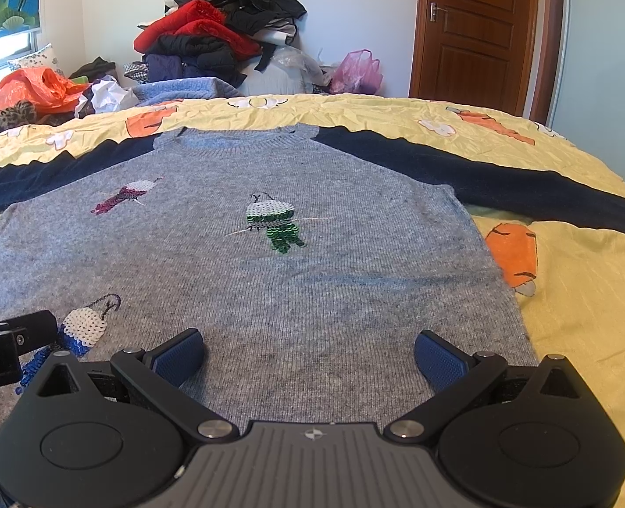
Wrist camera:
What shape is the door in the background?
A tall rectangle.

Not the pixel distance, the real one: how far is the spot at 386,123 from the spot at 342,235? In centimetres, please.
approx 28.1 centimeters

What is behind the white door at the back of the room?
The door is brown, not white, and it's closed, so what's behind it can't be seen.

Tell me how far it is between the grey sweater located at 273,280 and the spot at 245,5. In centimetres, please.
Roughly 194.6 centimeters.

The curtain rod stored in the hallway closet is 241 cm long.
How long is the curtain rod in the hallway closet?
The curtain rod is 241 cm long.

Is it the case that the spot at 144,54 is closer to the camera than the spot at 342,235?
No.

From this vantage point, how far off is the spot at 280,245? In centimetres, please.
Maybe 20.2 centimeters.

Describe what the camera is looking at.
A knitted top with a grey body and dark sleeves is spread out on a yellow patterned cover, with a black gripper in the foreground. Behind it are piles of clothes, including something bright red, and a pink plastic bag. A brown door and pale walls are at the back of the room.

